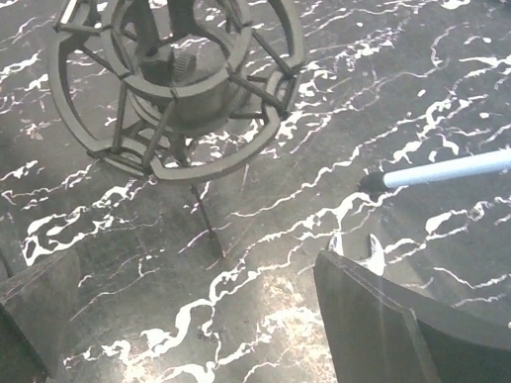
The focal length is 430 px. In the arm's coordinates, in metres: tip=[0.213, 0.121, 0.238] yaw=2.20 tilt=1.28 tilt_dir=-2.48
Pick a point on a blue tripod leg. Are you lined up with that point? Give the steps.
Blue tripod leg: pixel (493, 161)
Where the gripper would land, going straight down: (222, 334)
Error right in the picture ≈ 0.187 m
Error up in the picture ≈ 0.094 m
Picture right, in the arm's axes = (cos(yaw), sin(yaw)) = (cos(2.20), sin(2.20)) = (-0.589, 0.808)
Picture up, in the arm's axes = (-sin(yaw), cos(yaw)) = (-0.808, -0.589)
Move = error right × picture right + error up × picture up = 0.187 × (-0.589, 0.808) + 0.094 × (-0.808, -0.589) = (-0.186, 0.096) m
New position = tip + move = (0.213, 0.121) + (-0.186, 0.096) = (0.027, 0.217) m
Distance to move = √((-0.186)² + 0.096²) = 0.209 m
Lined up (within 0.02 m)? 0.209 ≥ 0.02, so no
